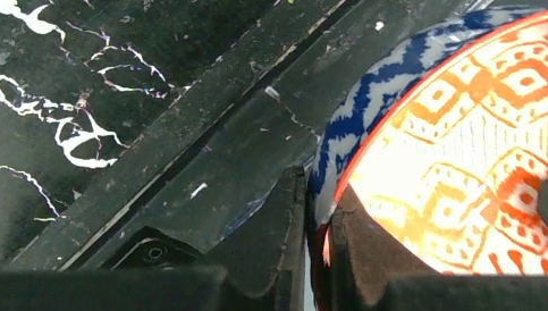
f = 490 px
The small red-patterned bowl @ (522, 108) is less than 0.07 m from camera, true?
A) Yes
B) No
B
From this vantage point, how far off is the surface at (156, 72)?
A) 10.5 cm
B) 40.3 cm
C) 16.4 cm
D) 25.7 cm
D
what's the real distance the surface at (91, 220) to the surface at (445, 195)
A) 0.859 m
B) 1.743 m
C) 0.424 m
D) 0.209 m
D
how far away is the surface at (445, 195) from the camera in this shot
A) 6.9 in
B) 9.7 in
A
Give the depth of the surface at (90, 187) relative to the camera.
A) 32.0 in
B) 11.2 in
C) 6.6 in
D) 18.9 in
B
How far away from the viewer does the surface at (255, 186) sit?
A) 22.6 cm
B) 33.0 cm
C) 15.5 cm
B
